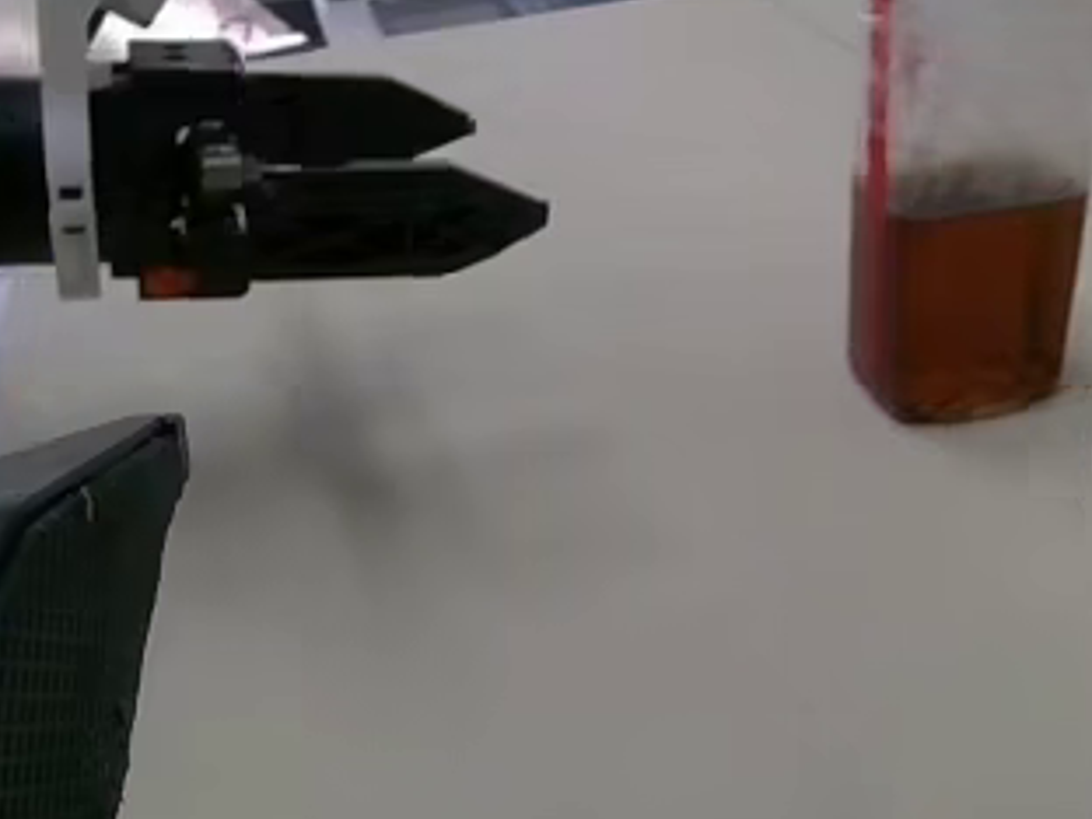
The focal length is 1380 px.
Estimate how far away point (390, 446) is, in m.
0.402
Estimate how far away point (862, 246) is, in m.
0.373
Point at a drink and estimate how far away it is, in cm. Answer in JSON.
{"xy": [964, 292], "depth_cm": 36.7}
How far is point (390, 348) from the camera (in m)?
0.445
